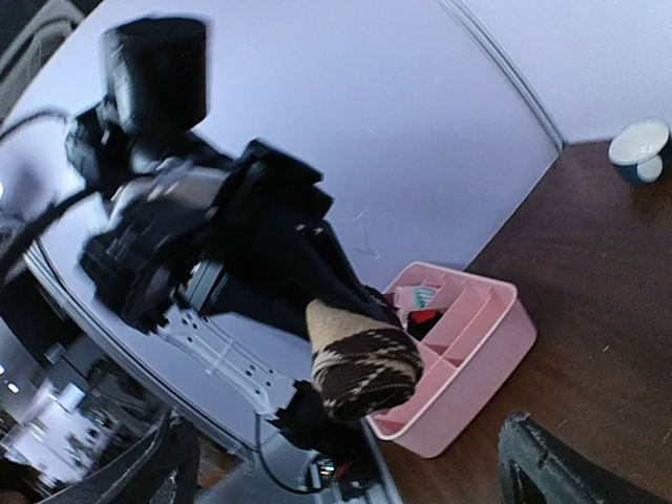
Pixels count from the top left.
The left/right gap between the gripper fingers and the sock @ <368, 362> measures 0.8 centimetres to the right.
